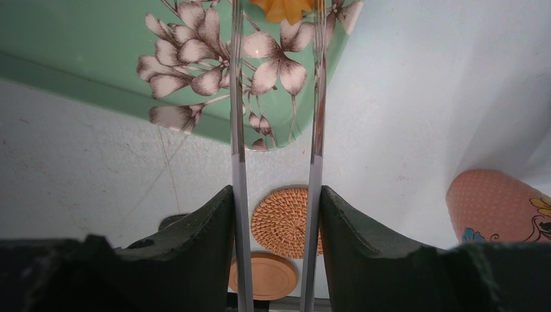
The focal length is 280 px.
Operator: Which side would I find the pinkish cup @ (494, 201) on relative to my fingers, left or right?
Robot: The pinkish cup @ (494, 201)? right.
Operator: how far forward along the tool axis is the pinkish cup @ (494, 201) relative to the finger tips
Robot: Roughly 2.5 cm.
